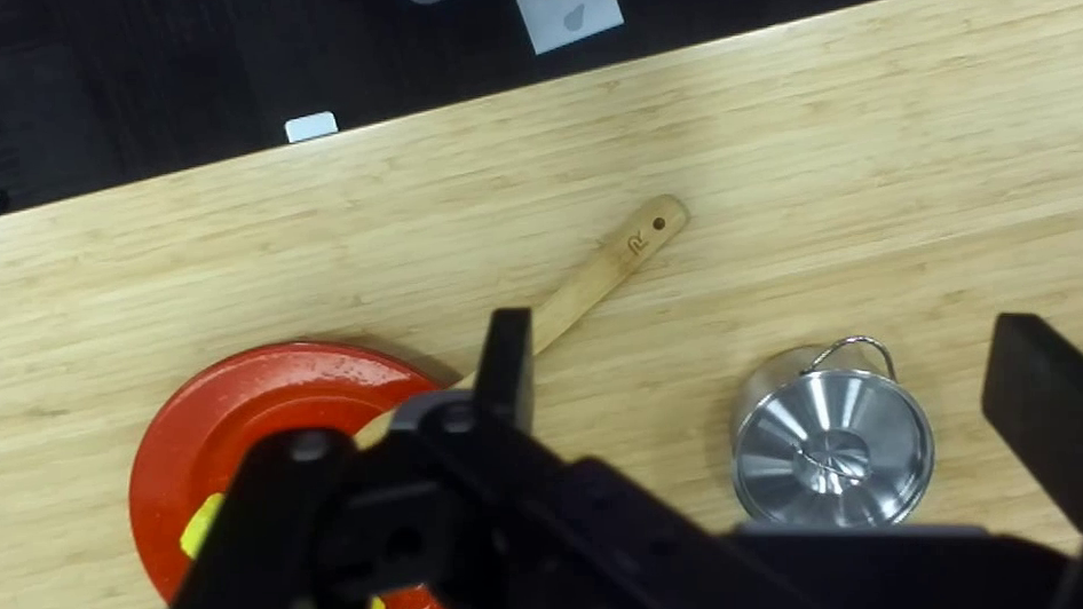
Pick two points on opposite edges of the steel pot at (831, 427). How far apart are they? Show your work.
Real size: about 11.9 cm
Edges: (732, 431), (931, 431)
Size in the image = 931 - 732 = 199 px
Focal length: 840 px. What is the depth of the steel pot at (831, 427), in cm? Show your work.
Distance = focal length * real size / size in the image = 840 * 11.9 / 199 = 50.2 cm
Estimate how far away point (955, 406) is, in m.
0.559
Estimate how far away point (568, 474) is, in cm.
9.7
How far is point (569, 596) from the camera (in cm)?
9.3
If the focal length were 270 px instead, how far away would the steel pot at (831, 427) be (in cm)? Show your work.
Distance = focal length * real size / size in the image = 270 * 11.9 / 199 = 16.1 cm
